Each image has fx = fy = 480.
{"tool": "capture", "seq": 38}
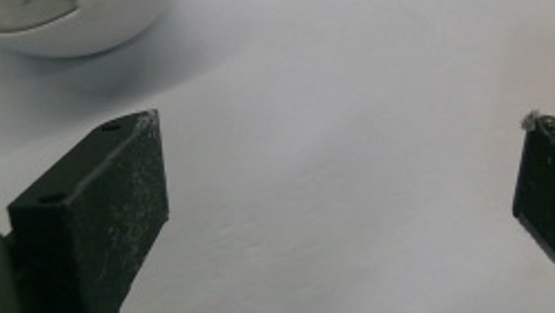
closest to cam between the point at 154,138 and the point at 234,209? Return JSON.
{"estimate": "point at 154,138"}
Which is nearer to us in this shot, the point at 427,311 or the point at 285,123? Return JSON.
{"estimate": "point at 427,311"}
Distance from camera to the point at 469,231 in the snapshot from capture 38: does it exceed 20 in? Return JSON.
{"estimate": false}
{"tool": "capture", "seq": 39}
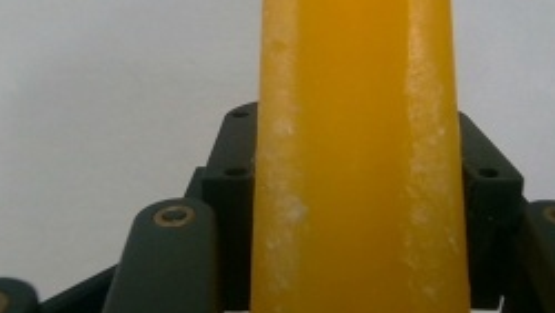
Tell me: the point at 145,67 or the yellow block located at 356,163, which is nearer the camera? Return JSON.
{"estimate": "yellow block located at 356,163"}
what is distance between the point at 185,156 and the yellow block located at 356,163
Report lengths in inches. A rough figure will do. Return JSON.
{"estimate_in": 4}
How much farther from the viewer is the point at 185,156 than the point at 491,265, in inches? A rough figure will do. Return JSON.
{"estimate_in": 3}
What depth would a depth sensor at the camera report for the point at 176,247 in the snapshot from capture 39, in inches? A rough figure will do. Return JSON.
{"estimate_in": 3}
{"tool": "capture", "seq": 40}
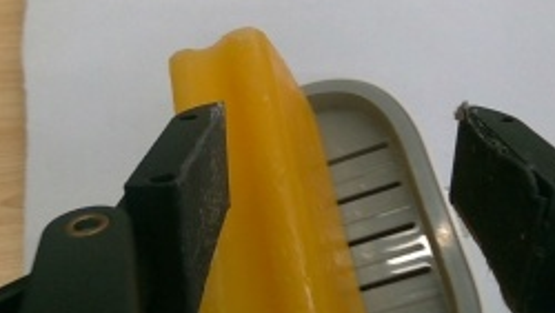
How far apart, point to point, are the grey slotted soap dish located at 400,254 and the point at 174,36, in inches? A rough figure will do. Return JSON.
{"estimate_in": 6}
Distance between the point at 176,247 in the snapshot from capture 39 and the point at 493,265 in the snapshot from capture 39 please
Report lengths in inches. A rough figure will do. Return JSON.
{"estimate_in": 2}
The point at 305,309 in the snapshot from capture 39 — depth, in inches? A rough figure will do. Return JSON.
{"estimate_in": 3}
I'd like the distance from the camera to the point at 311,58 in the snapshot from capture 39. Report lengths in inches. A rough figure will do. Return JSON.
{"estimate_in": 3}
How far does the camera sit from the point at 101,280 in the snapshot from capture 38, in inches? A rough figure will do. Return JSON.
{"estimate_in": 3}
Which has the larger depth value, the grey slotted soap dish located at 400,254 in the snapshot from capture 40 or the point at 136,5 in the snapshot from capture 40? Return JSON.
{"estimate": "point at 136,5 in the snapshot from capture 40"}
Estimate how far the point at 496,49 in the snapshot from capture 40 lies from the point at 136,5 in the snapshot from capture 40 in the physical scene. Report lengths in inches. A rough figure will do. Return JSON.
{"estimate_in": 8}
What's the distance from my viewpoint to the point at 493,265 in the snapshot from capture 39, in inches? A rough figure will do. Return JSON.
{"estimate_in": 3}
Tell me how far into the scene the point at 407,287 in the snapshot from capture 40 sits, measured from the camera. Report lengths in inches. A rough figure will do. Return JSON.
{"estimate_in": 7}
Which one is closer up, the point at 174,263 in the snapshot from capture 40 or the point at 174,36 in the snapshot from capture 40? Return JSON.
{"estimate": "point at 174,263 in the snapshot from capture 40"}
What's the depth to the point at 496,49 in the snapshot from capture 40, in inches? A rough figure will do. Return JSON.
{"estimate_in": 11}
